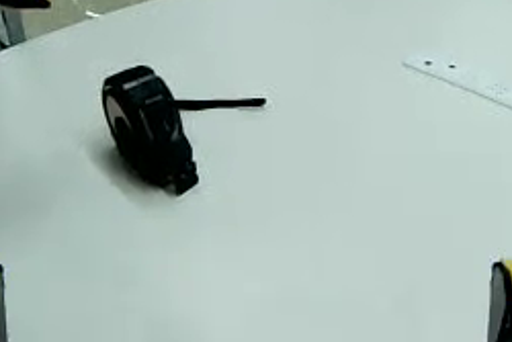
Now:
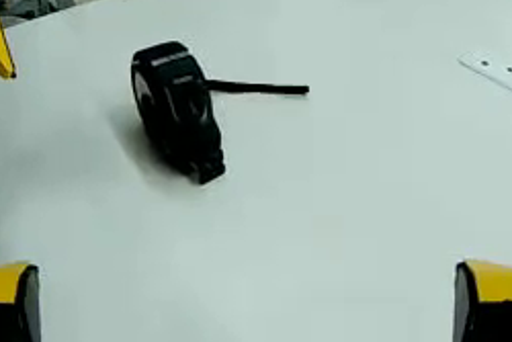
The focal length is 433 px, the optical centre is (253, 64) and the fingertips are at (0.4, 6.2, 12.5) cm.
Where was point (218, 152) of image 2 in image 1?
[191, 165]
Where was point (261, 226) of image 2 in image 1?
[237, 230]
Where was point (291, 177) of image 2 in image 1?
[260, 183]
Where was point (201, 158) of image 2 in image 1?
[177, 172]
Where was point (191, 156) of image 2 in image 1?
[167, 171]
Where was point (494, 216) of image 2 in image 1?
[458, 209]
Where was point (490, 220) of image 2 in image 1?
[454, 213]
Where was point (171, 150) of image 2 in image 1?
[146, 167]
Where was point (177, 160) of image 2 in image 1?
[153, 176]
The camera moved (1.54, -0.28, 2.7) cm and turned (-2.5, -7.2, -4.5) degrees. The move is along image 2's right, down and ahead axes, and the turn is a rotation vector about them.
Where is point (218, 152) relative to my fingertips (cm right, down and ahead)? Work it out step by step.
Same point in image 1: (191, 165)
Lens distortion: small
Corrected for the turn = (191, 165) rotated by (2.5, 7.2, 4.5) degrees = (239, 141)
Parallax in x = 239 - 218 = 21 px
Pixels from centre = 239 - 253 = -14 px
Depth = (focal length × move right - pixels from centre × move ahead) / parallax = (433 × 1.54 - (-14) × 2.7) / 21 = (666.82 - (-37.8)) / 21 = 704.62 / 21 = 33.6 cm
Right of the camera = (x - centre x) × depth / focal length = (218 - 253) × 33.6 / 433 = -2.7 cm
Down from the camera = (y - centre y) × depth / focal length = (152 - 64) × 33.6 / 433 = 6.8 cm
Offset = (right, down, depth) - fingertips = (-2.7, 6.8, 33.6) - (0.4, 6.2, 12.5) = (-3.1, 0.6, 21.1) cm
If I closed now, would that point be between the fingertips? no
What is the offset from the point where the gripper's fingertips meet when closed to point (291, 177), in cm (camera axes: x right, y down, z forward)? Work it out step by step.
Same point in image 1: (260, 183)
Lens distortion: small
Corrected for the turn = (260, 183) rotated by (2.5, 7.2, 4.5) degrees = (306, 166)
Parallax in x = 306 - 291 = 15 px
Pixels from centre = 306 - 253 = 53 px
Depth = (focal length × move right - pixels from centre × move ahead) / parallax = (433 × 1.54 - 53 × 2.7) / 15 = (666.82 - 143.1) / 15 = 523.72 / 15 = 34.9 cm
Right of the camera ≈ 3.2 cm
Down from the camera ≈ 9.3 cm
Offset = (right, down, depth) - fingertips = (3.2, 9.3, 34.9) - (0.4, 6.2, 12.5) = (2.8, 3.1, 22.4) cm
If I closed now, would that point be between the fingertips? no
